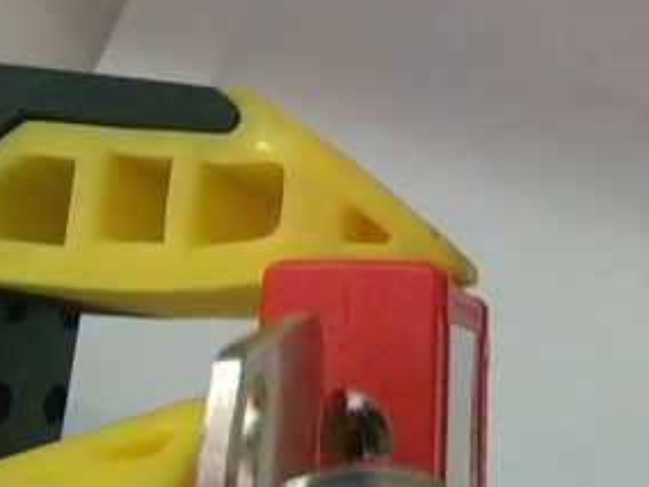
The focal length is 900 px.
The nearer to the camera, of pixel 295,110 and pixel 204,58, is pixel 295,110.
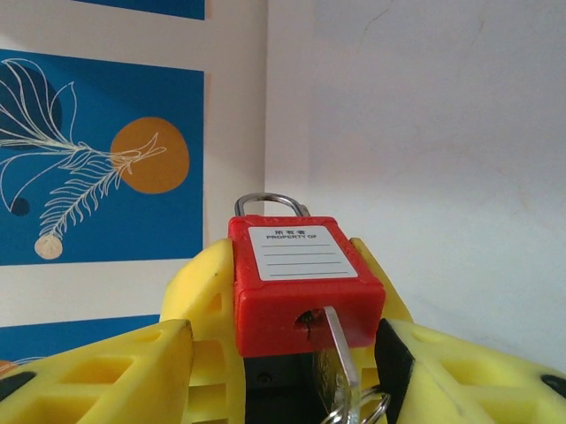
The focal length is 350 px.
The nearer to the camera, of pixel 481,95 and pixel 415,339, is pixel 415,339.
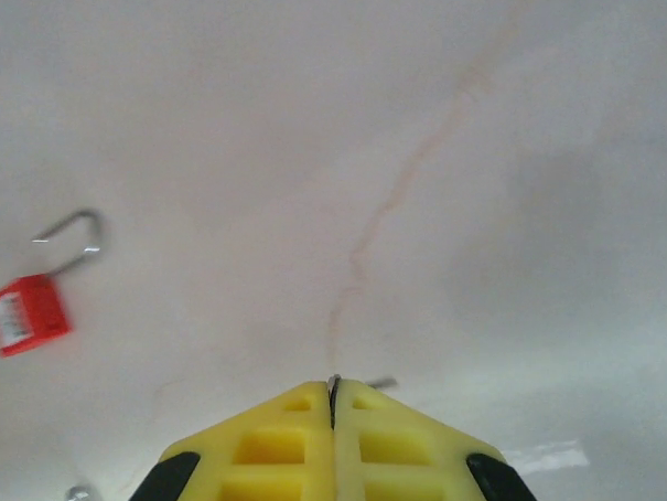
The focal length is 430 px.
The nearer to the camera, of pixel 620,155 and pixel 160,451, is pixel 620,155.
